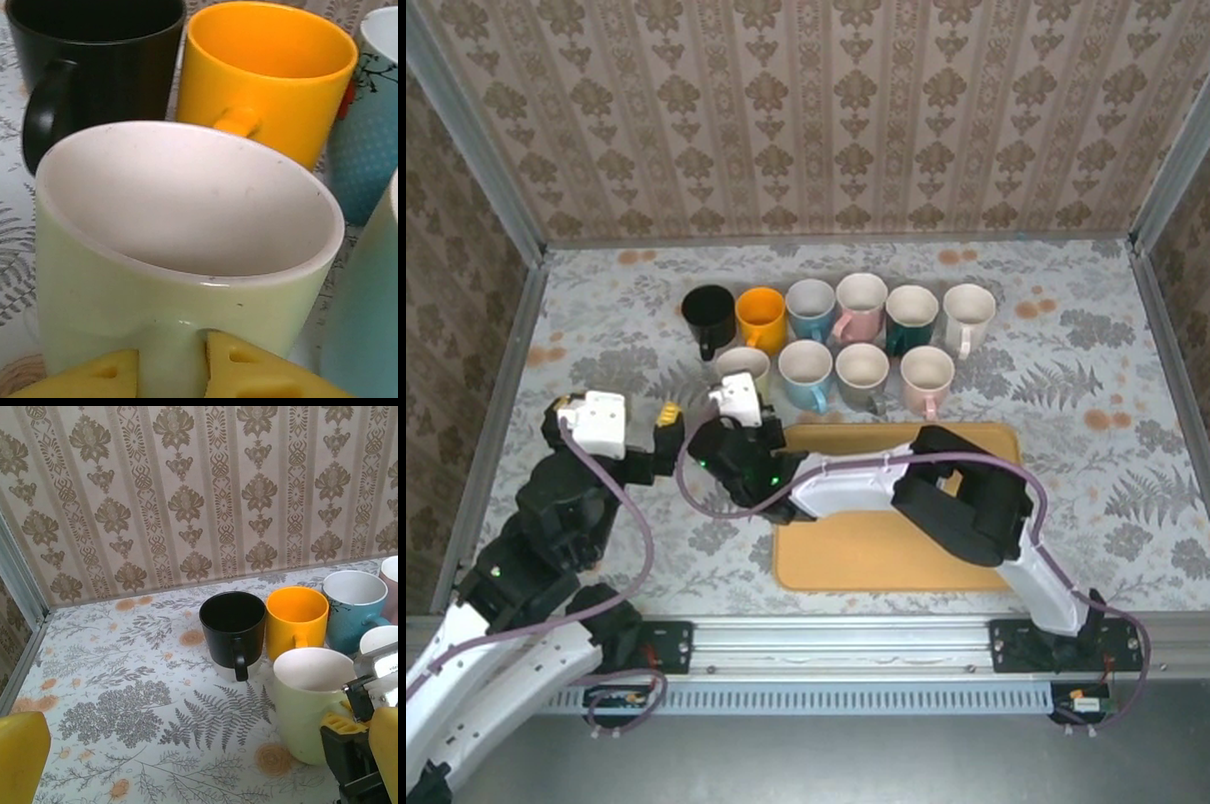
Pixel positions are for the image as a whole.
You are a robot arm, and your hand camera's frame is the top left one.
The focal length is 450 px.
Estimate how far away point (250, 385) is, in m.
0.071
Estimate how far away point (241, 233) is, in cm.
15.2
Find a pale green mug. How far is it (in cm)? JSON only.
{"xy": [179, 228], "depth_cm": 16.1}
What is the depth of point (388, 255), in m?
0.122
